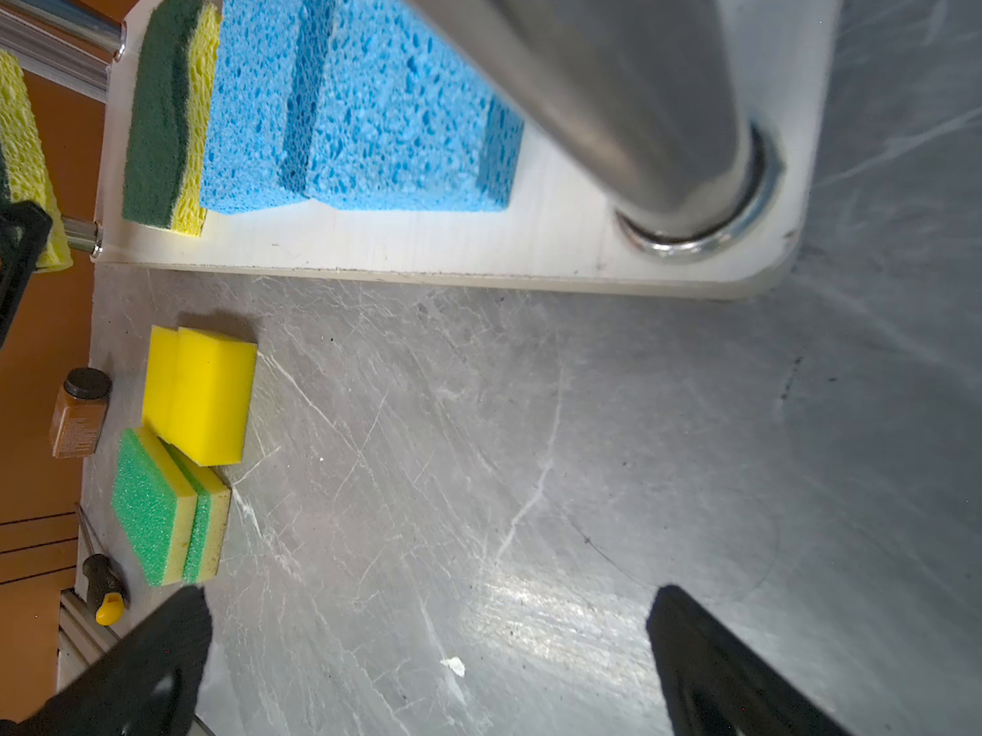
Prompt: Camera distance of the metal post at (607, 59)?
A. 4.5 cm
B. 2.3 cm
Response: A

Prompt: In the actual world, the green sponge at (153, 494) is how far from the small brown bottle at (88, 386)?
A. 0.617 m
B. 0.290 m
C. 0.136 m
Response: B

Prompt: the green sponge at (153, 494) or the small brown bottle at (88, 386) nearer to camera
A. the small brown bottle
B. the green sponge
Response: B

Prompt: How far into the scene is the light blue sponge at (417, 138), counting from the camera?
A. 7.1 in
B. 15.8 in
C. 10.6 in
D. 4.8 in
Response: D

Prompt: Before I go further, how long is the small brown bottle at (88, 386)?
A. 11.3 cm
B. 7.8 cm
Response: A

